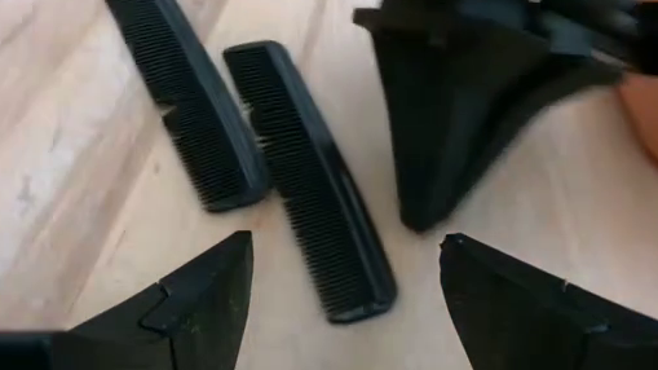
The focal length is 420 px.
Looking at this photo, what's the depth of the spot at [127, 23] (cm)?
Approximately 16.8cm
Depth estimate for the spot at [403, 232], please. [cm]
Approximately 15.4cm
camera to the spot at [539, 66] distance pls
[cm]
Approximately 12.7cm
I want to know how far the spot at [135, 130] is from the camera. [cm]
Approximately 14.6cm
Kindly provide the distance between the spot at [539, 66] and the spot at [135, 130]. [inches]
Approximately 5.3in
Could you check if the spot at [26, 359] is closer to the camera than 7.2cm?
Yes
